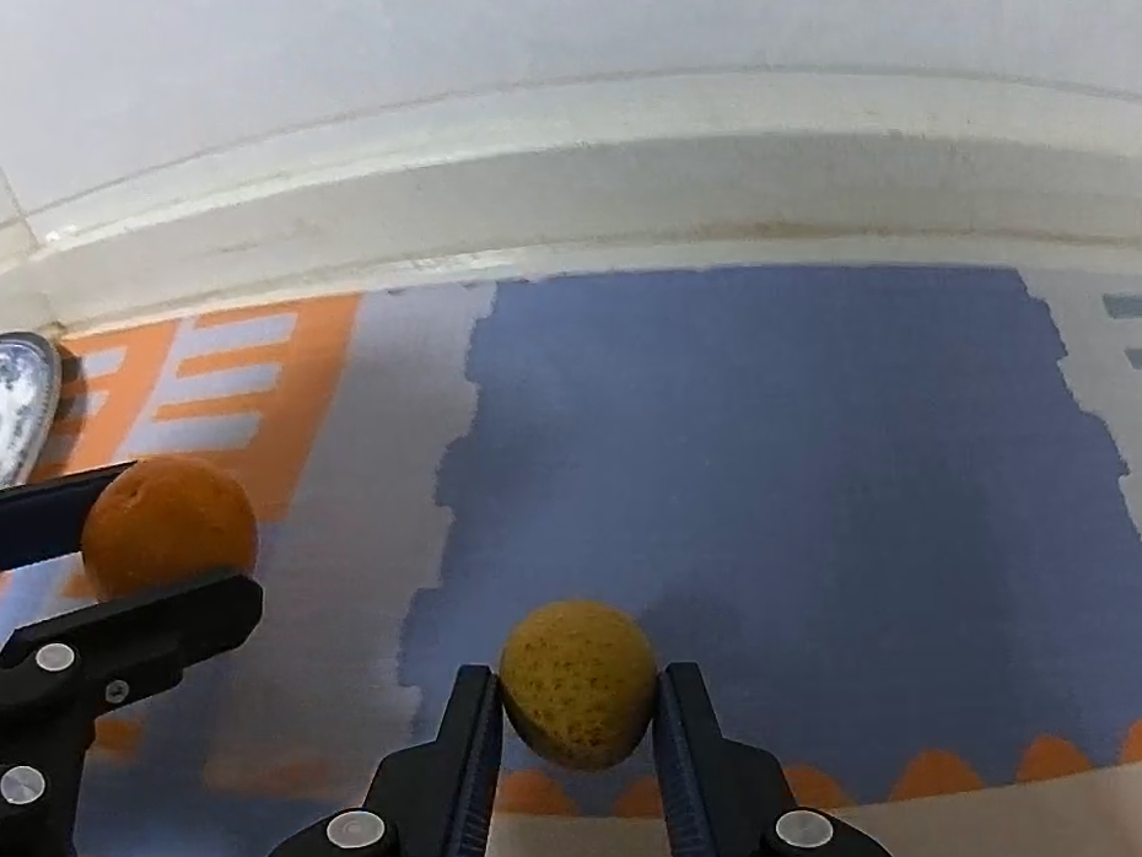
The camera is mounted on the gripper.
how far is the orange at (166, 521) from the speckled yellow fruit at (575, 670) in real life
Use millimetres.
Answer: 89
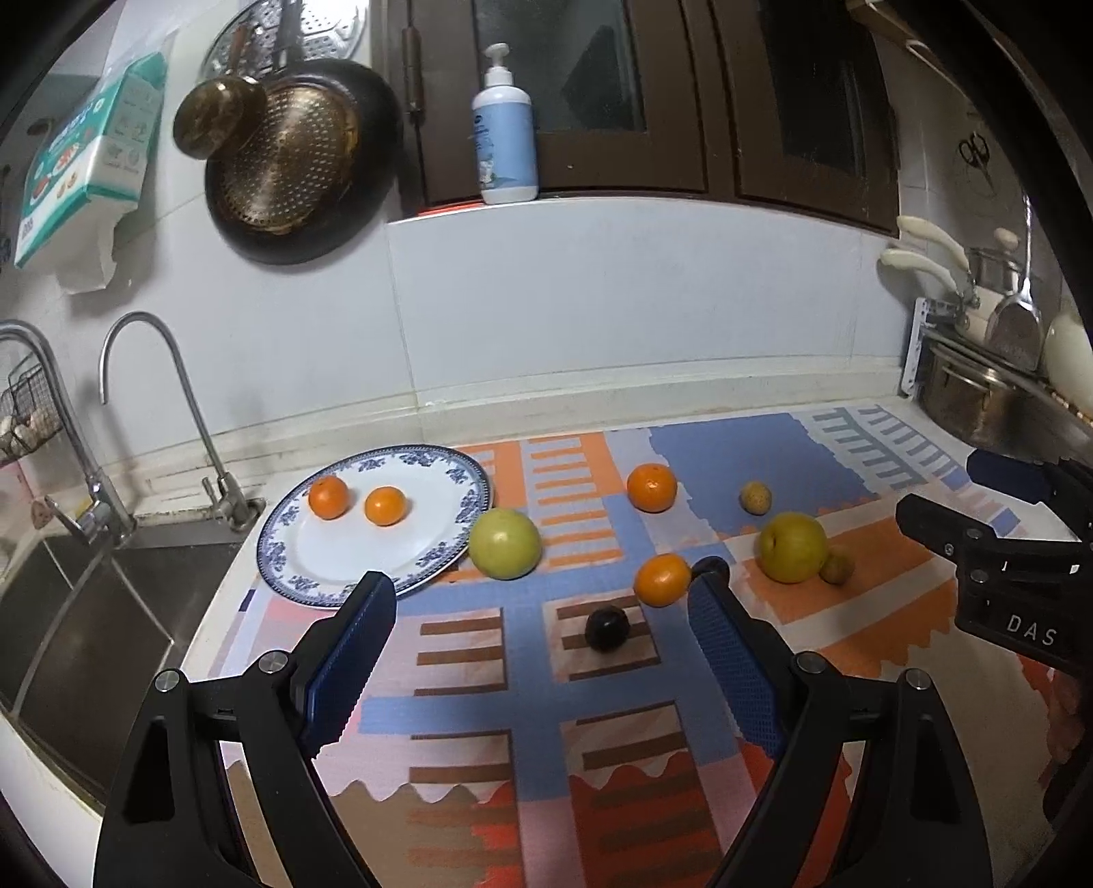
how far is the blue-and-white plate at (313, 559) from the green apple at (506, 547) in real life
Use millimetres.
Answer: 173
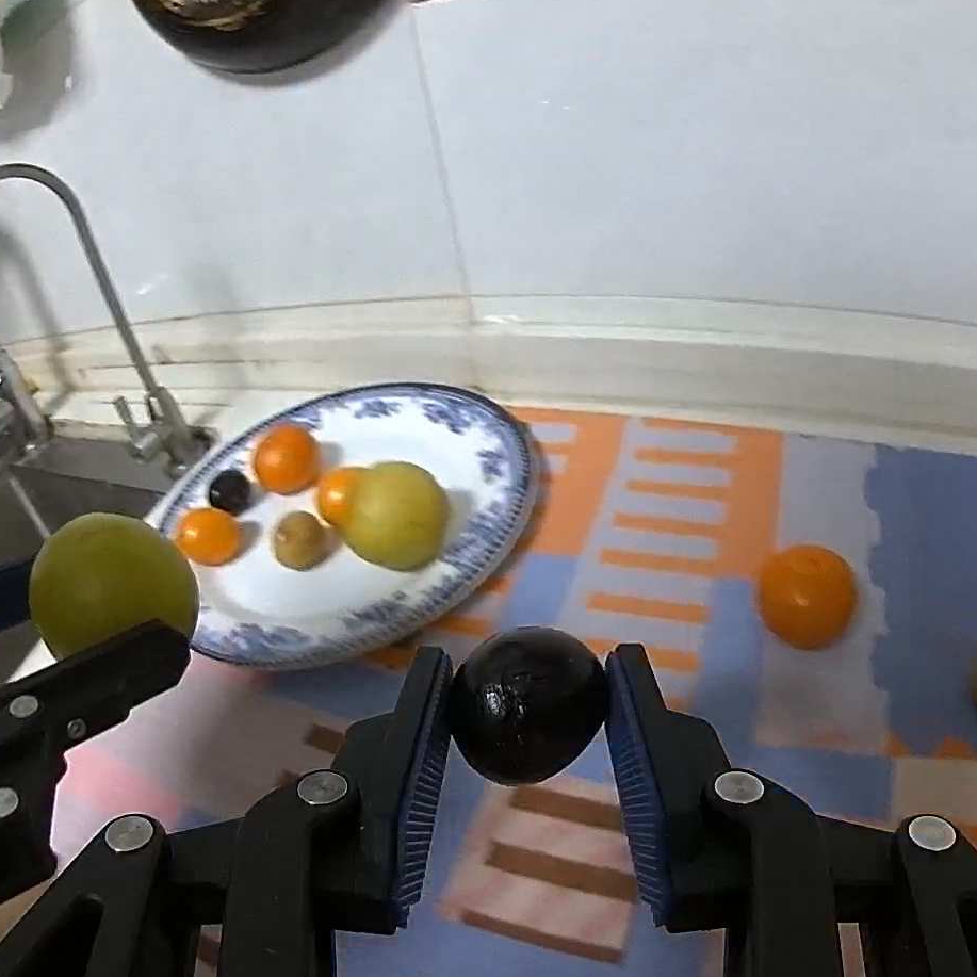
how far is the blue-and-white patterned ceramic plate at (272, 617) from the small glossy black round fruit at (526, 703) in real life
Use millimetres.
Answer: 219
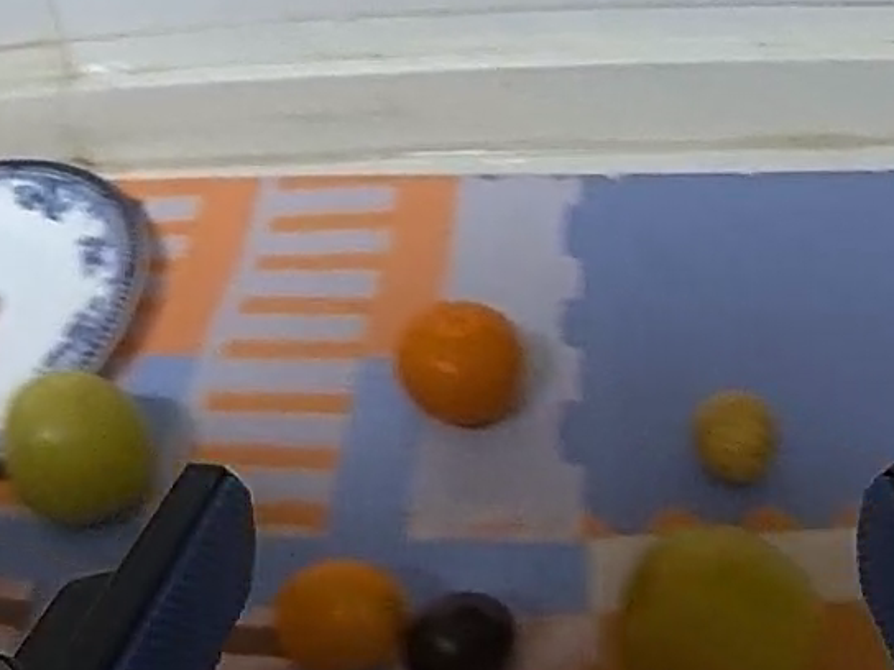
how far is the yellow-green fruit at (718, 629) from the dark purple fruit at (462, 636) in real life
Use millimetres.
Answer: 63
